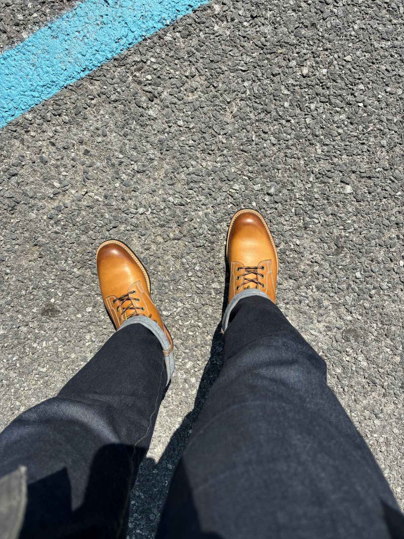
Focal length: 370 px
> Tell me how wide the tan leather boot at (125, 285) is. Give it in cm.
Approximately 10.8 cm.
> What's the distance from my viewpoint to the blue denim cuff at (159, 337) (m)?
The camera is 0.738 m from the blue denim cuff at (159, 337).
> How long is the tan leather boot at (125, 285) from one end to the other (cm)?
Roughly 27.4 cm at its longest.
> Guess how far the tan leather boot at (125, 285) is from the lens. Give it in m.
I'd say 0.786 m.
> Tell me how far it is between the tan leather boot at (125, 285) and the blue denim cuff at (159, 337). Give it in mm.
About 136 mm apart.
